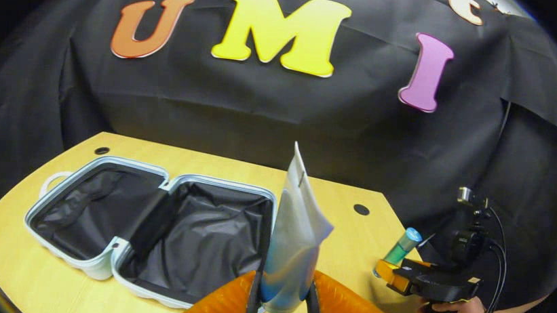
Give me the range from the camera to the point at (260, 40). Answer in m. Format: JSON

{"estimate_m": 0.519}

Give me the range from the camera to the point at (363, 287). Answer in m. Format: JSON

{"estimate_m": 0.307}

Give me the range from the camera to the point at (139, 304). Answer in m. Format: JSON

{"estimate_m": 0.183}

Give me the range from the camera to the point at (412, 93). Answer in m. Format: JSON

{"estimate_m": 0.538}

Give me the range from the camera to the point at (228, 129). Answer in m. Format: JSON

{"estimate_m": 0.630}

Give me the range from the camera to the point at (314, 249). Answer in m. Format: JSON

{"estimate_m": 0.081}

